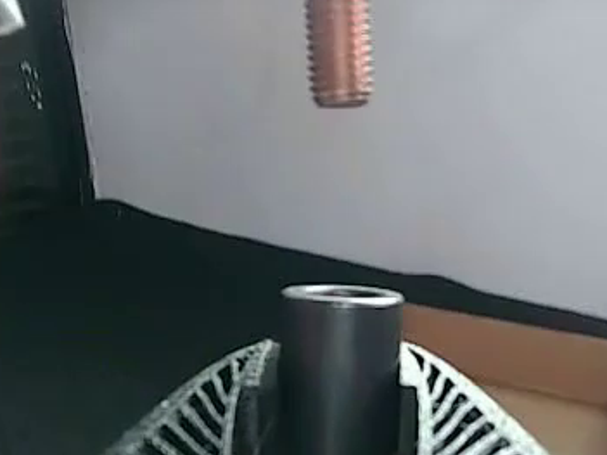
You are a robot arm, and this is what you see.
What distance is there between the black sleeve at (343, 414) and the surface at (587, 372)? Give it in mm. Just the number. 326
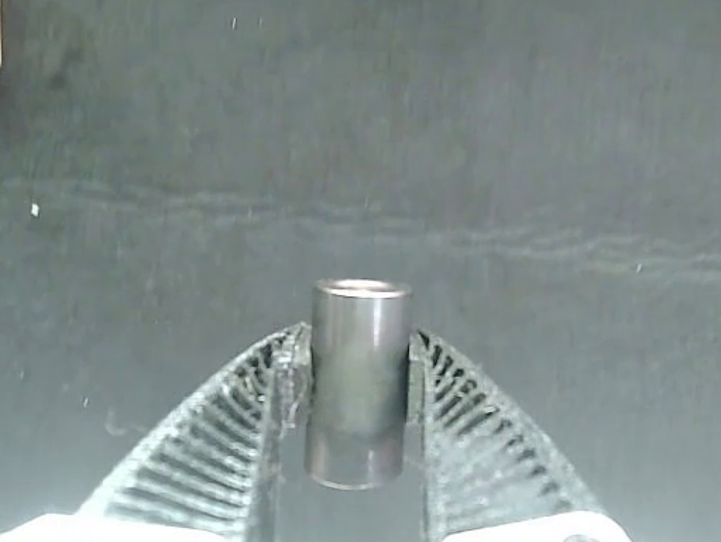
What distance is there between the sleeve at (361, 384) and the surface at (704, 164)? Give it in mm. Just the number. 250
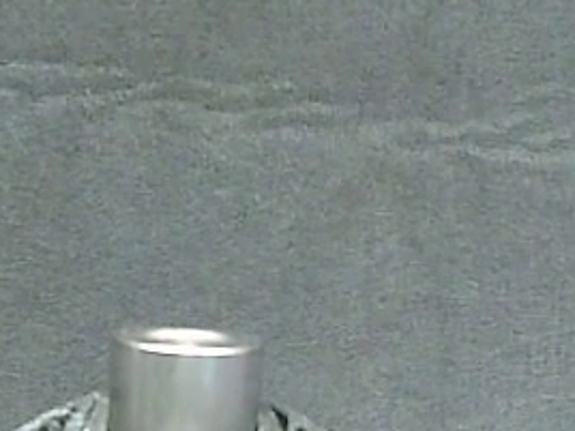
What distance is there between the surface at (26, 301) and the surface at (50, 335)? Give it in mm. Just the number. 12
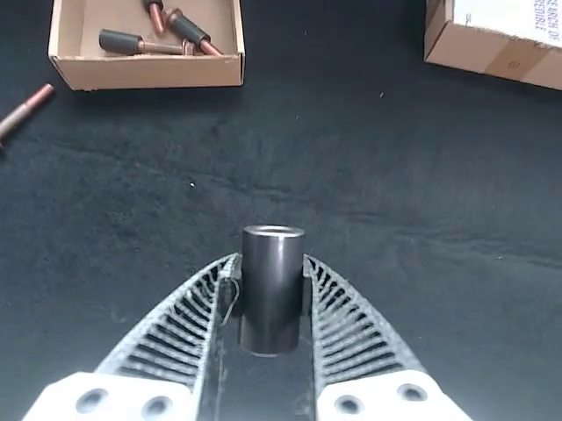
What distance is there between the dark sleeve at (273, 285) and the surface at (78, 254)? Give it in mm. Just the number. 229
